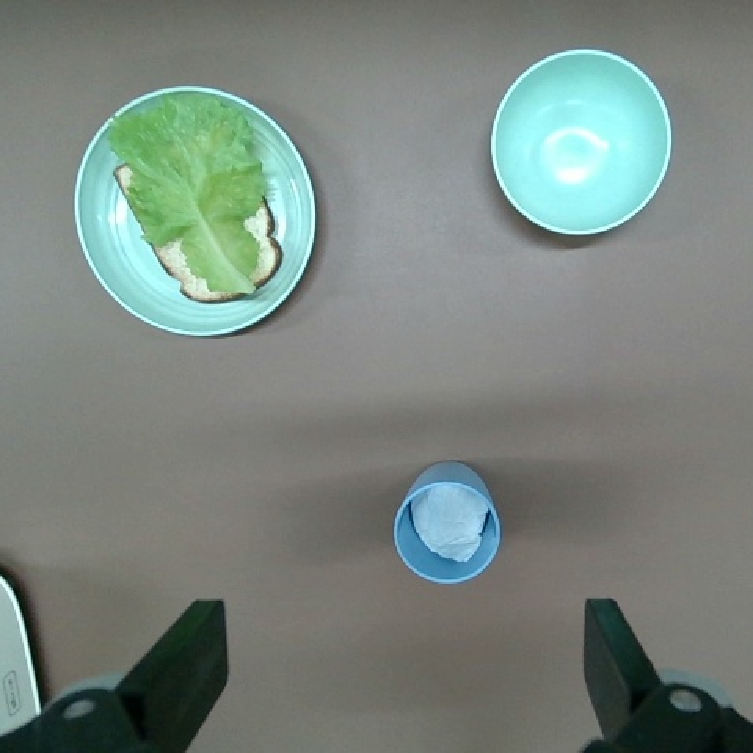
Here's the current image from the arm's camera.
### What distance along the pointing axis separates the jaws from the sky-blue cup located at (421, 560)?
About 301 mm along the axis.

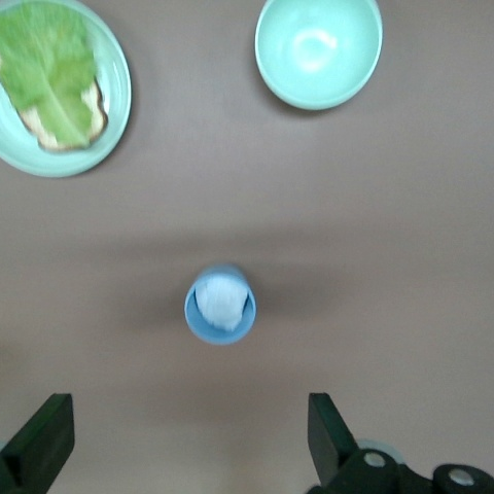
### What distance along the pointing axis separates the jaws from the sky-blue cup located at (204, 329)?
About 299 mm along the axis.

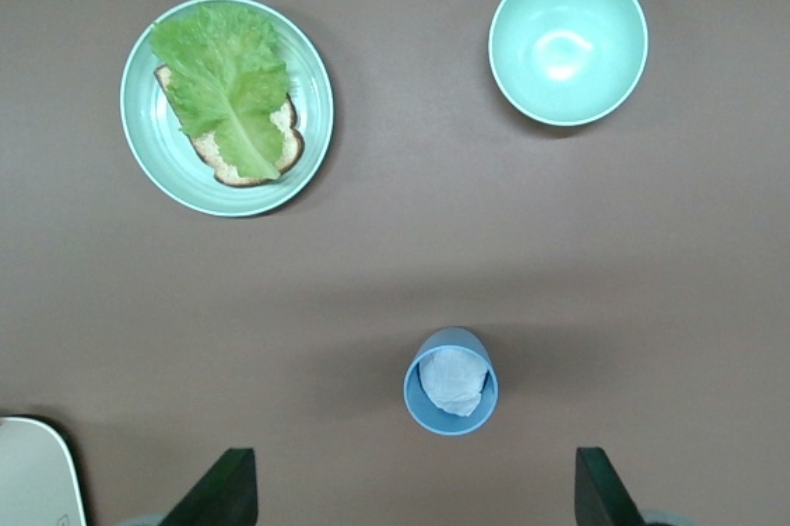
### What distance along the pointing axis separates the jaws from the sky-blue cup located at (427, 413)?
About 304 mm along the axis.

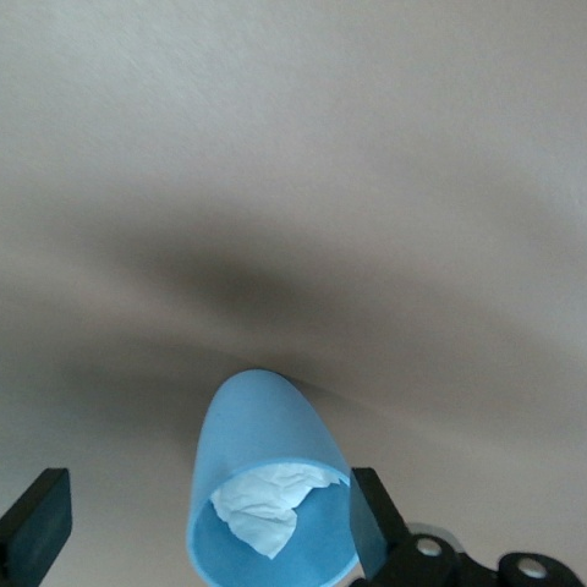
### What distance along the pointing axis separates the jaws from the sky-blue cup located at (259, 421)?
About 55 mm along the axis.

